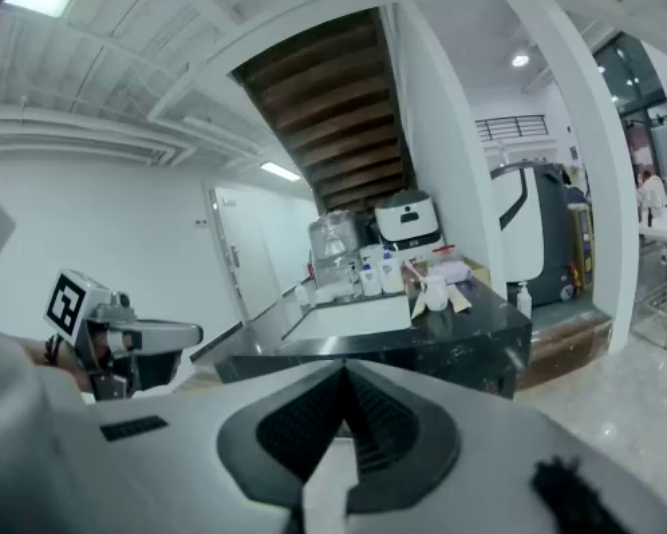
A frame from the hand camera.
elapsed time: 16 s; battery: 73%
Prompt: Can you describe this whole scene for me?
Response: This is a wide, distorted view of a white-walled indoor space, with a gripper's jaws in the foreground and another device with a square marker at the left. A dark counter in the middle holds white pump bottles, a rice-cooker-like appliance and other items beneath a brown staircase. On the right, past a white pillar, there is a large white and dark grey machine and a brighter area with a shiny floor.

Prompt: Which one is deeper in the image, the spot @ (x=433, y=295) or the spot at (x=209, y=224)?
Response: The spot at (x=209, y=224)

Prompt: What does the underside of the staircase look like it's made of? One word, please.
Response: Wood

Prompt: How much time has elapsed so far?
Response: 16 seconds have elapsed.

Prompt: Kindly provide the distance between the spot at (x=319, y=135) and the spot @ (x=433, y=295).
Response: About 6.8 feet

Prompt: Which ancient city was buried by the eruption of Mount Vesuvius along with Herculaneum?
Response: Pompeii

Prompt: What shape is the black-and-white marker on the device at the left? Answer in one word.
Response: Square

